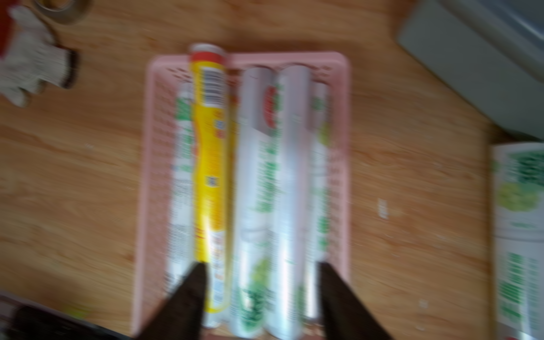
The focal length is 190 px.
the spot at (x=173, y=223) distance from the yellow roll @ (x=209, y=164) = 113 mm
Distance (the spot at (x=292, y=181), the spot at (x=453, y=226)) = 264 mm
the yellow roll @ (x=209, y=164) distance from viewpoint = 229 mm
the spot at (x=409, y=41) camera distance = 285 mm
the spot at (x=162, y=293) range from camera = 268 mm
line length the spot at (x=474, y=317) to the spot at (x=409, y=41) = 390 mm
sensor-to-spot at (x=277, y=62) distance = 242 mm
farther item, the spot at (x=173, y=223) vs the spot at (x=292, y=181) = the spot at (x=173, y=223)
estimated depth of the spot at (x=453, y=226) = 285 mm
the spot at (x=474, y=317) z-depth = 277 mm
